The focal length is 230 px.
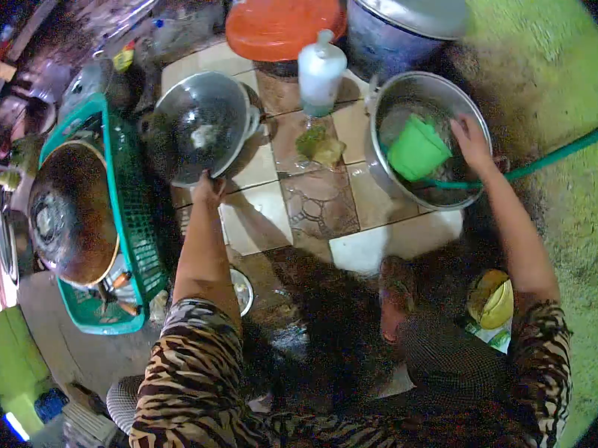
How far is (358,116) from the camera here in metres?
0.618

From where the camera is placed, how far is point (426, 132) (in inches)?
19.28

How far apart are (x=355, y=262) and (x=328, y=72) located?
20.50 inches

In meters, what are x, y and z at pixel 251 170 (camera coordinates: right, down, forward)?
(-0.143, -0.160, 0.672)

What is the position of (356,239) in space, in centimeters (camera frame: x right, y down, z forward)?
(16.8, 4.6, 65.9)

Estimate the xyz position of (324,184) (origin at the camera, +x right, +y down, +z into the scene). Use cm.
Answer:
(7.4, -11.3, 65.4)

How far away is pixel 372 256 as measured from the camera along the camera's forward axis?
0.665m

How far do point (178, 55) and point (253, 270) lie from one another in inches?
34.24

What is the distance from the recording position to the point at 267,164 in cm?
66.3

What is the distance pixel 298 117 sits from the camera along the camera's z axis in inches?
24.87

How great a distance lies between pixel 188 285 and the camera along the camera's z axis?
1.009ft

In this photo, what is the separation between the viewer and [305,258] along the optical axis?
2.250 ft

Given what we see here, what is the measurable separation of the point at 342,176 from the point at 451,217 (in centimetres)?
39.2

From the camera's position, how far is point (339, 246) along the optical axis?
0.665 meters

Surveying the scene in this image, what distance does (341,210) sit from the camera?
25.91 inches
